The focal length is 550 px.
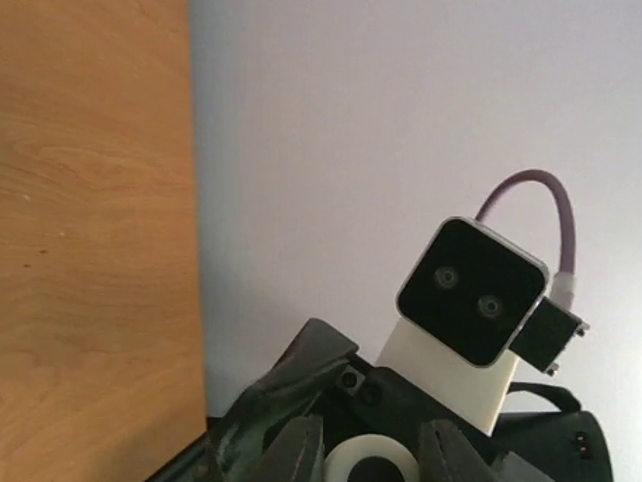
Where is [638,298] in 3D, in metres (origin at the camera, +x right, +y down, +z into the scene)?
(0.414, 0.075, 0.681)

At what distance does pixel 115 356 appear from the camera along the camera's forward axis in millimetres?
539

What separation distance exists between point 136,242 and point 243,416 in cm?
50.8

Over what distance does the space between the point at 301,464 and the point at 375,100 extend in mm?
735

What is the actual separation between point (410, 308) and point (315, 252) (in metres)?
0.583

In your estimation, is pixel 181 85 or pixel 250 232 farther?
pixel 250 232

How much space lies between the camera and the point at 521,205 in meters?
0.716

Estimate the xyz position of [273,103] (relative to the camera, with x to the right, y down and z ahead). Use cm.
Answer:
(-6.7, -19.7, 79.8)

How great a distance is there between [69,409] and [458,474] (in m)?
0.472

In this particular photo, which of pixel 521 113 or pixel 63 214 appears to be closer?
pixel 63 214

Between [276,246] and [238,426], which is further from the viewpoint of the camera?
[276,246]

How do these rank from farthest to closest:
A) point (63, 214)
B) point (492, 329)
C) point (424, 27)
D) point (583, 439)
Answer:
point (424, 27), point (63, 214), point (583, 439), point (492, 329)

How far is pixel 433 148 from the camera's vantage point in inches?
29.64

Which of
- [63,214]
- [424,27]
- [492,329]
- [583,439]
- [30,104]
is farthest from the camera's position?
[424,27]

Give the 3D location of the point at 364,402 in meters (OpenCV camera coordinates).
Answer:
(0.015, 0.055, 0.186)

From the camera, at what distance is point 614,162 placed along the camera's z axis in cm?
69.5

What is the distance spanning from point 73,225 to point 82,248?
0.023 metres

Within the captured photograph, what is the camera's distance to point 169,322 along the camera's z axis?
25.72 inches

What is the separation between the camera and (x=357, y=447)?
0.278 ft

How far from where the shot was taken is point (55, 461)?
44.7cm

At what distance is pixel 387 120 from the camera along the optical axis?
767mm

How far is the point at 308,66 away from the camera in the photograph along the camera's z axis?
79.1 centimetres

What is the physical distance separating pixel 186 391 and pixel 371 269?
28.9 centimetres
